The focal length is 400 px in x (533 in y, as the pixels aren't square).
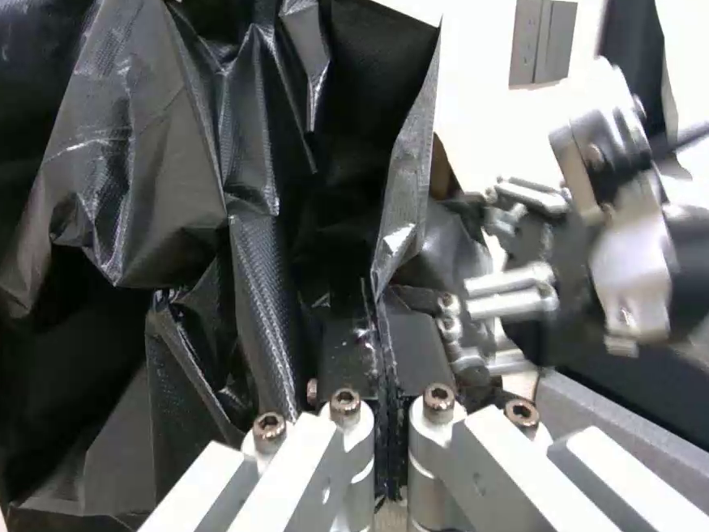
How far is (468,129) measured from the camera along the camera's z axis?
1.874 ft

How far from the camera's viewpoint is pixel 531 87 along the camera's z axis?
2.133 ft

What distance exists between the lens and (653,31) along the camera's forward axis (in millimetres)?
777

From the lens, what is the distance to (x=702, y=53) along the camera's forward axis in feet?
2.43

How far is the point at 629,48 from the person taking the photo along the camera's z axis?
0.79m

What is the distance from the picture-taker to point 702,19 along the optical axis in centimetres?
73.1

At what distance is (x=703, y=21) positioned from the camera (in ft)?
2.40
